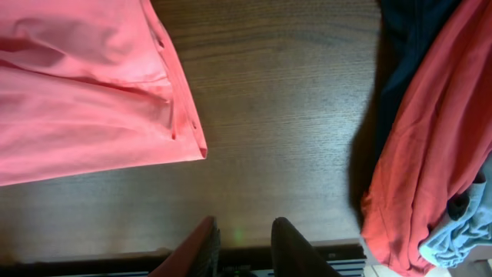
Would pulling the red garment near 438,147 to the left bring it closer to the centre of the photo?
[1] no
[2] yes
[2] yes

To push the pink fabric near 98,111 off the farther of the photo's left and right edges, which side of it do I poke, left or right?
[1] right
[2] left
[2] left

